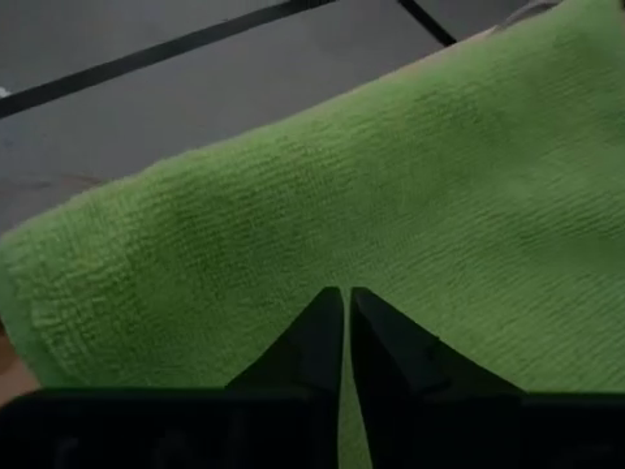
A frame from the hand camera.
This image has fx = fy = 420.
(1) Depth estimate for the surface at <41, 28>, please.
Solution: Looks like 150.4 cm.
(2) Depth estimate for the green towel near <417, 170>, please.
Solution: Looks like 12.5 cm.
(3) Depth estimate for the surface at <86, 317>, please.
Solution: Looks like 9.9 cm.
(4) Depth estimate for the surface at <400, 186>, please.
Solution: Looks like 12.3 cm.
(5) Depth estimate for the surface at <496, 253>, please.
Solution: Looks like 12.5 cm.
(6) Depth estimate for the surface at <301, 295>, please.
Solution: Looks like 11.6 cm.
